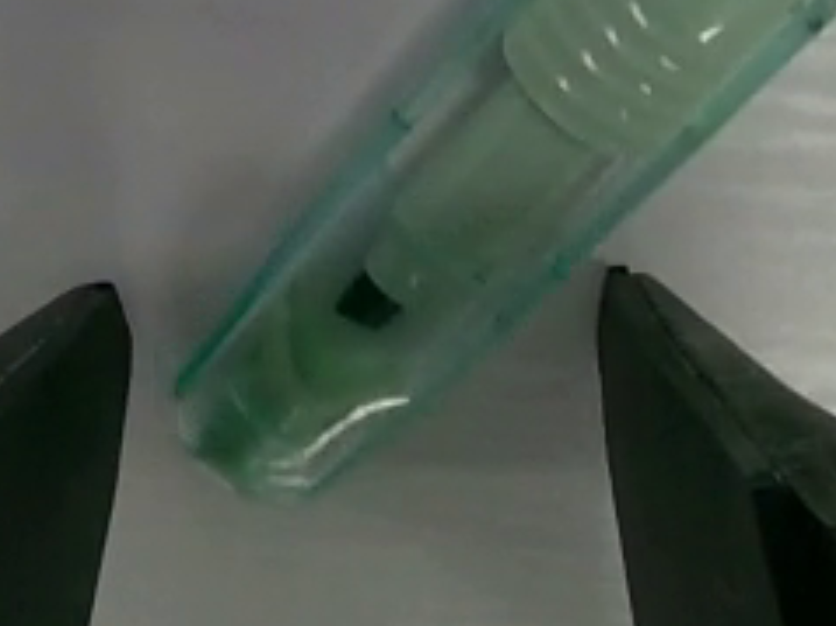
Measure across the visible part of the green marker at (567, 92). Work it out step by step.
True size ≈ 2.6 cm
Edge pixels: (475, 0), (658, 183)
Size in the image = √((658 − 475)² + (183 − 0)²) = 259 px
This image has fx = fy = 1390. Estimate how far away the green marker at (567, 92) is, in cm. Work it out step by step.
Distance = focal length × true size ÷ size in the image = 1390 × 2.6 ÷ 259 = 14.0 cm
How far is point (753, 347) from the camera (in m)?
0.150
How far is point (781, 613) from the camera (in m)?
0.080
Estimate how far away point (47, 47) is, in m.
0.146
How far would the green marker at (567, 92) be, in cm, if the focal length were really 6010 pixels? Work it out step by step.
Distance = focal length × true size ÷ size in the image = 6010 × 2.6 ÷ 259 = 60.3 cm
